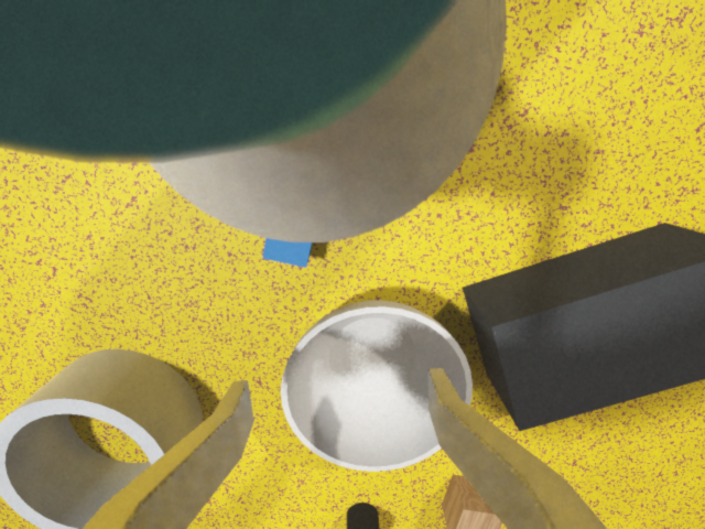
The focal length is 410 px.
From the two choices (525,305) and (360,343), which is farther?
(360,343)

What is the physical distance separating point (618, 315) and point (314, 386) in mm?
159

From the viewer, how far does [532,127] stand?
0.686 ft

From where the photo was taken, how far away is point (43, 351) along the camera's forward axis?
24.5cm

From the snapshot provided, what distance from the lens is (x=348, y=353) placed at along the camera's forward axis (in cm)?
24.3

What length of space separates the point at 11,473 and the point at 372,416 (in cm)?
19.5

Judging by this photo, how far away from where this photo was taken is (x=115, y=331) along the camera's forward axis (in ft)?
0.792

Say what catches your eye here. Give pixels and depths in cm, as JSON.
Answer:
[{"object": "block", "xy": [594, 325], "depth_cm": 18.7}, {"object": "cube", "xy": [466, 507], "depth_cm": 25.3}, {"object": "bowl", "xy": [370, 385], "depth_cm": 25.0}, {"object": "bottle", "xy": [256, 92], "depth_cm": 1.3}]

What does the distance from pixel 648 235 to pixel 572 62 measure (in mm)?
99

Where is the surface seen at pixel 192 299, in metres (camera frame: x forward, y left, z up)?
(0.236, 0.092, -0.020)

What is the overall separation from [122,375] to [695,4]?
1.121 ft

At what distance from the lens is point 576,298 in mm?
185

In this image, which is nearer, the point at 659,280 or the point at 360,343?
the point at 659,280

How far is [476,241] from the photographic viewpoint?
0.745 ft

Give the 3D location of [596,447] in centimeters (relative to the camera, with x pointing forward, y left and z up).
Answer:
(27.1, -16.2, -12.1)

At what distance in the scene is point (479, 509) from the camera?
253mm

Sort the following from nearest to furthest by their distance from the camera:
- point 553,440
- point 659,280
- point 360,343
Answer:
point 659,280 → point 360,343 → point 553,440

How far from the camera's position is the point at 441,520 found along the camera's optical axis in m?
0.289
